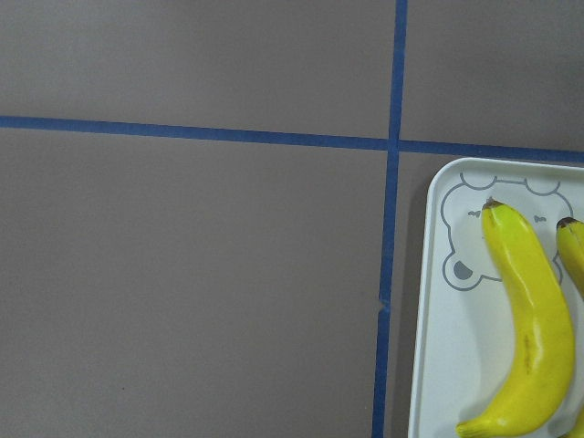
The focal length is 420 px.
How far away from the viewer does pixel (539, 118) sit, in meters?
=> Around 0.362 meters
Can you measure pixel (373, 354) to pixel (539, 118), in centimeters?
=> Around 24.6 centimeters
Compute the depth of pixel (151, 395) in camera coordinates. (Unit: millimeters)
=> Around 356 millimeters
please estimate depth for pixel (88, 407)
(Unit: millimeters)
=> Around 355 millimeters
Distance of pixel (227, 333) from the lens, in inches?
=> Around 14.1 inches
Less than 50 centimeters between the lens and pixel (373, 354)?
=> Yes
